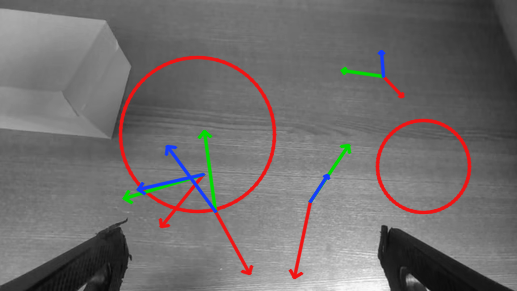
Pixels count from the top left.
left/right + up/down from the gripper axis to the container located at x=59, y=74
Relative to where the gripper currently aims, the container located at x=59, y=74 lies 22.3cm to the left and 2.1cm up.
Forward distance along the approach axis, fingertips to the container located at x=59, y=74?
The gripper's remaining advance to be level with the container located at x=59, y=74 is 22.5cm.
